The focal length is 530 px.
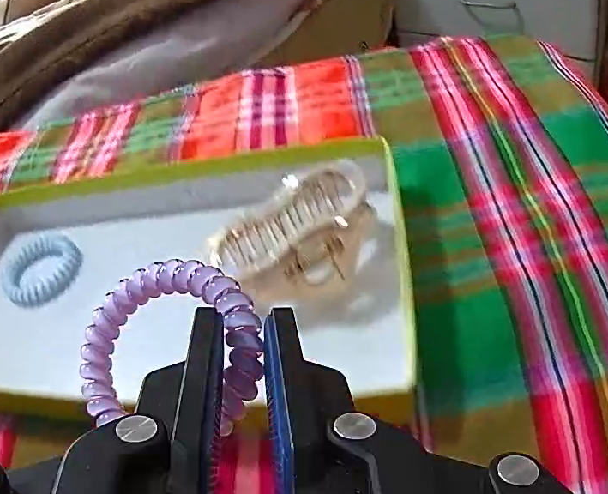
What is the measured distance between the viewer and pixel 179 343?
9.81 inches

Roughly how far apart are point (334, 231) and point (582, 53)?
75.4 cm

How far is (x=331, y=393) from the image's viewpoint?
0.094 metres

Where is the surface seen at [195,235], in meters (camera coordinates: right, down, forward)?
(-0.063, -0.006, 0.301)

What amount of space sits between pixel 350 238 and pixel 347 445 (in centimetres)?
16.8

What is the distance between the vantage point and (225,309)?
130mm

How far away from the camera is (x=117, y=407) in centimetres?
13.1

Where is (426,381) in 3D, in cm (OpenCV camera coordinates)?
(5.2, 5.7, 21.4)

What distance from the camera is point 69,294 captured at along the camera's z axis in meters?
0.284

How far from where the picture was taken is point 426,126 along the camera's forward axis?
0.330 m

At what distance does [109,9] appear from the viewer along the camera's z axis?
628mm

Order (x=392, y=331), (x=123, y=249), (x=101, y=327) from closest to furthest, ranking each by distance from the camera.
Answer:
(x=101, y=327) < (x=392, y=331) < (x=123, y=249)

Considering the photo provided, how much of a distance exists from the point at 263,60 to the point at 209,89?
1.208 ft

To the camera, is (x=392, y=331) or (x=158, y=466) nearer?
(x=158, y=466)

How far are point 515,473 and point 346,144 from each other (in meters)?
0.231

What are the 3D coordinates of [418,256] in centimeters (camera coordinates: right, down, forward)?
(5.8, 0.5, 26.3)

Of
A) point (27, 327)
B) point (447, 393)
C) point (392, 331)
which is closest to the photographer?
point (447, 393)

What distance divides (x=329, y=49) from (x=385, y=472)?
33.79 inches

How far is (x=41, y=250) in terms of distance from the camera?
0.311 metres

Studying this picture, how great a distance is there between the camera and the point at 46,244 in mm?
312

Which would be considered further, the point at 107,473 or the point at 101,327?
the point at 101,327

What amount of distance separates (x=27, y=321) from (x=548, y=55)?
0.413 m
